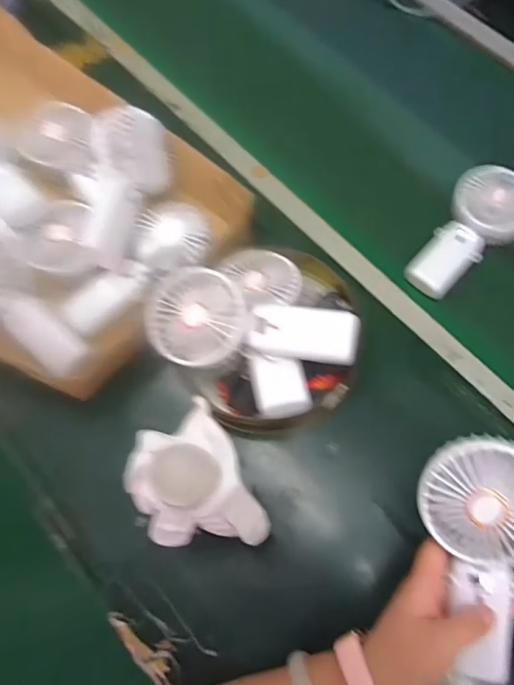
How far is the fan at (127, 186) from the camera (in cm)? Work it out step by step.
Endpoints: (121, 105), (115, 269)
True size ≈ 18.1 cm
Apparent size = √((121 - 115)² + (269 - 105)²) = 164 px
Focal length ≈ 460 px
Depth = focal length · true size / apparent size = 460 · 18.1 / 164 = 50.8 cm
